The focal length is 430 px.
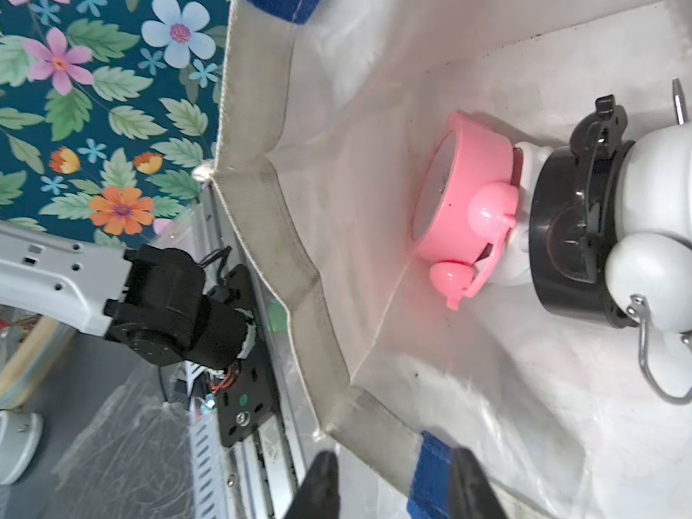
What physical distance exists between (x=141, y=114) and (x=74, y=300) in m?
0.363

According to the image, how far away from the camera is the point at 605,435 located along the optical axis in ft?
0.799

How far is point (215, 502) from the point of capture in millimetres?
449

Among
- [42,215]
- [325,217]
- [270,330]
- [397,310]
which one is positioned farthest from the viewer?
[42,215]

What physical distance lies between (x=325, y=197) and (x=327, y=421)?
0.114 metres

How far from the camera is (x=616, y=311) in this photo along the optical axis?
218 mm

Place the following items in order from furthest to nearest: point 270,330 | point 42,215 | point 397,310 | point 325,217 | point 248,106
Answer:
point 42,215
point 270,330
point 397,310
point 325,217
point 248,106

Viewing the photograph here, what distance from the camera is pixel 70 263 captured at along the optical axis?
37.6 cm

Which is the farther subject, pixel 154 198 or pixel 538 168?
pixel 154 198

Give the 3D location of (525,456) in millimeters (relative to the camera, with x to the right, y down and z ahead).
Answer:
(104, 105, 247)

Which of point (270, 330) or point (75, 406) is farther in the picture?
point (75, 406)

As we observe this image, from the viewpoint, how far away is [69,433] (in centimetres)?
67.7

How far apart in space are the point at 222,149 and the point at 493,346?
0.214m

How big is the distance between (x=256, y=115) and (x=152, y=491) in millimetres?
476

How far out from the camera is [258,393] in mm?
465

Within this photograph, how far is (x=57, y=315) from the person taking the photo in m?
0.381

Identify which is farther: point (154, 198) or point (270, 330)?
point (154, 198)

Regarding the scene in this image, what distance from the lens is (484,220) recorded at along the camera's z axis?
0.267 m

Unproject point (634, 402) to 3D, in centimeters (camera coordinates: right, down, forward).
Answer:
(16.6, 7.6, 23.9)

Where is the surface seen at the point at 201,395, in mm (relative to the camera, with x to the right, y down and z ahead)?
(-167, 147, 531)

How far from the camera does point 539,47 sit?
11.24 inches

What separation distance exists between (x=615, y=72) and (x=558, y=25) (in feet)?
0.155

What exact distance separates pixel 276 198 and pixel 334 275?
58 millimetres
